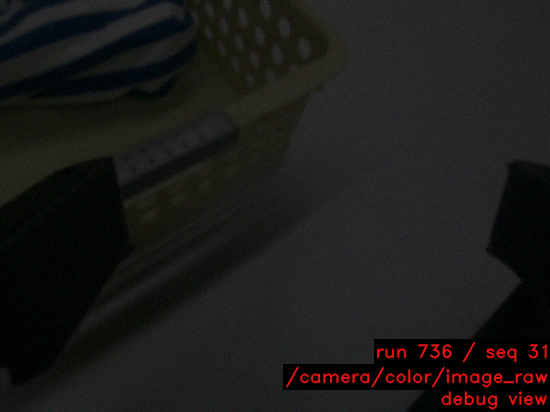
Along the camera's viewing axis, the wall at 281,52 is 7.5in out.
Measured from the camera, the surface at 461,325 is 7.7in away.
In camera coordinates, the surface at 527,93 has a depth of 11.5in.
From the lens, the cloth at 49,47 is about 6.9in away.
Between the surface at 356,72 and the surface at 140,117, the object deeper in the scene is the surface at 356,72.
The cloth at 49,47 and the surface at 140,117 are 2.2in apart.
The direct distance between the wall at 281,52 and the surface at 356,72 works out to 3.8in.
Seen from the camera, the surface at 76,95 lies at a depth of 7.9in.
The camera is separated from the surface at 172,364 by 6.6in.
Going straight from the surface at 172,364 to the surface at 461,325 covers 5.8in.
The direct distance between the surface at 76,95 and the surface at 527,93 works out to 12.7in.
